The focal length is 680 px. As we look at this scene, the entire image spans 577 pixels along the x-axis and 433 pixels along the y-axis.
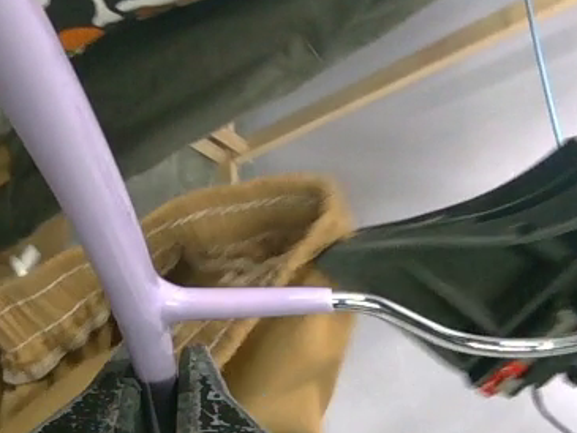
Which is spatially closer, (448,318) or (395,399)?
(448,318)

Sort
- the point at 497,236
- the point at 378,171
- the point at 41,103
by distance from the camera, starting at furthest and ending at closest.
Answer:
1. the point at 378,171
2. the point at 497,236
3. the point at 41,103

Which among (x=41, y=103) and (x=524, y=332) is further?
(x=524, y=332)

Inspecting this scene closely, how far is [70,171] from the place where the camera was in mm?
80

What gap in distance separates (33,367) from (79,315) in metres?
0.032

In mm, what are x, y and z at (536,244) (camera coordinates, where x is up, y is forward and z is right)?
(-12, 282, 96)

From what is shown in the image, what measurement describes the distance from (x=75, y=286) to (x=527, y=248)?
0.197 metres

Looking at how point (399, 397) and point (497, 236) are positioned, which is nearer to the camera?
point (497, 236)

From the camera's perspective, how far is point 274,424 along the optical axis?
1.010 feet

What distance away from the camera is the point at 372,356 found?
82.9 centimetres

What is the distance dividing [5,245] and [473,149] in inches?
21.49

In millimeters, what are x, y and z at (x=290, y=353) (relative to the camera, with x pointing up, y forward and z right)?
(-61, 301, 0)

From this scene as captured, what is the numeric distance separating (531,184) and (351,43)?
4.60 inches

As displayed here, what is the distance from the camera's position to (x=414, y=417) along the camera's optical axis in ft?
2.592

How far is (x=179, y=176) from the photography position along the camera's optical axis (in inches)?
29.50

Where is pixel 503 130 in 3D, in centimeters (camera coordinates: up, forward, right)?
(9.1, 78.4, 22.9)

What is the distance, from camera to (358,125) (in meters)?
0.880

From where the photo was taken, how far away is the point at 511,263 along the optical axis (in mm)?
287

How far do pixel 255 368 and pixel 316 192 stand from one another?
8.3 centimetres

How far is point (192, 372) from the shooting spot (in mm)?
117

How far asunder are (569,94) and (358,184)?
0.812ft

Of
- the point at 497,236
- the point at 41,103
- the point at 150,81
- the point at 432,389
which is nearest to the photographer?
the point at 41,103

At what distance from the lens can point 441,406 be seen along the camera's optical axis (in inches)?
30.50
